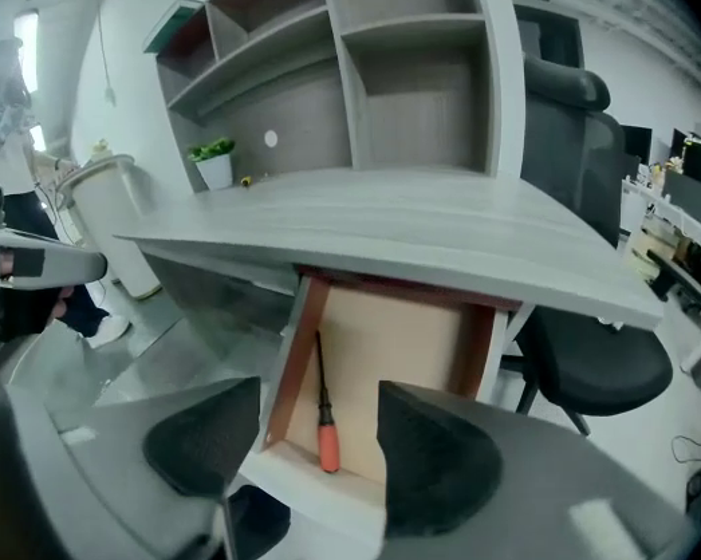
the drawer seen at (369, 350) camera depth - 22 centimetres
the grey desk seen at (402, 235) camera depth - 13 centimetres
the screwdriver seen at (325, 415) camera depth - 20 centimetres
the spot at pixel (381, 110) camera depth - 38 centimetres
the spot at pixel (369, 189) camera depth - 24 centimetres
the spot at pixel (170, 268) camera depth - 52 centimetres
